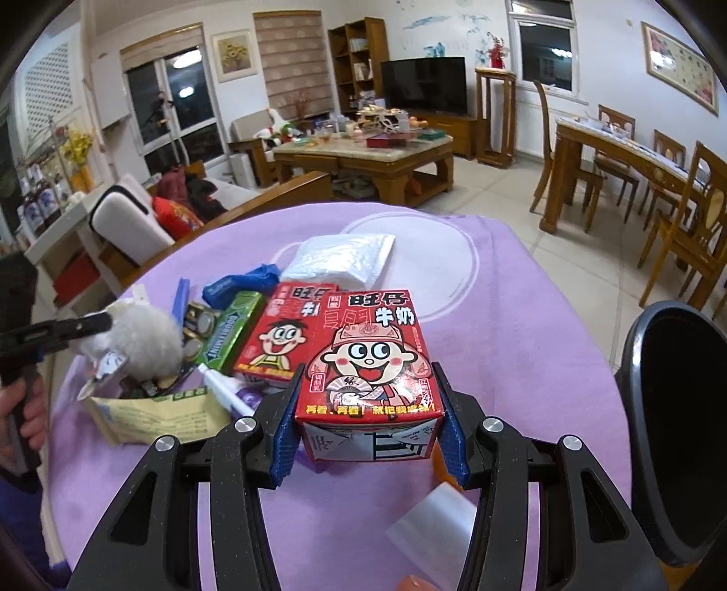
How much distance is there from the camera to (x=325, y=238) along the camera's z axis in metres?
0.299

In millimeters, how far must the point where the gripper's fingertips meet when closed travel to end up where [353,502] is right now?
74

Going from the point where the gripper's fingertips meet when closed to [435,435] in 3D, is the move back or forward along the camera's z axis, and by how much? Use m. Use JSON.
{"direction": "back", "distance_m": 0.033}

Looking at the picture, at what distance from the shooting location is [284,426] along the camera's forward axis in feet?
0.281

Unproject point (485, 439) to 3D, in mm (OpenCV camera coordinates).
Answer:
(38, 42, 75)

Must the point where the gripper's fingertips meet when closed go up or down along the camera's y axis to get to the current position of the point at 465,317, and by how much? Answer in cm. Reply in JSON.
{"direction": "up", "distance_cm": 2.7}

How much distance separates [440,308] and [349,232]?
0.155 metres

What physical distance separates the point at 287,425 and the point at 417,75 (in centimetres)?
371.7

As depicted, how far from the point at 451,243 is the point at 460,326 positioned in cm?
11.0

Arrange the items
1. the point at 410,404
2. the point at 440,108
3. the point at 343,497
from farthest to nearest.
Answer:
the point at 440,108 → the point at 343,497 → the point at 410,404

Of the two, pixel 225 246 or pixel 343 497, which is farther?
pixel 225 246

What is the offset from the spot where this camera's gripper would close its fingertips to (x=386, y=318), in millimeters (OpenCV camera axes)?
(10, -30, 15)

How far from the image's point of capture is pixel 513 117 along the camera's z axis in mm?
2197

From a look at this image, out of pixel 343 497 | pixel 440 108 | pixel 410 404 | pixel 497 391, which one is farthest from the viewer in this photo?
pixel 440 108

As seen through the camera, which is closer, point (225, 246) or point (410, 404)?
point (410, 404)

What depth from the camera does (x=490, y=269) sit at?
24.9 centimetres

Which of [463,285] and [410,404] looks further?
[463,285]

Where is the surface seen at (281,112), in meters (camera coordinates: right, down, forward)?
(-1.088, -2.535, 2.948)

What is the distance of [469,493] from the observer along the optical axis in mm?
124

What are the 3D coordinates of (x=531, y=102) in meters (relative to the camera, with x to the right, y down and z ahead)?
(1.838, -2.237, 2.078)

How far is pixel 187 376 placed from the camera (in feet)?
0.659

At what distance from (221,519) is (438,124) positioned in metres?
3.465

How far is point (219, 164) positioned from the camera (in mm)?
2744

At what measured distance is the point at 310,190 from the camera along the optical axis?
0.956 metres

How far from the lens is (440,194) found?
6.731ft

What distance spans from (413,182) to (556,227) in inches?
41.57

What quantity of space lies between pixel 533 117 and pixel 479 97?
669mm
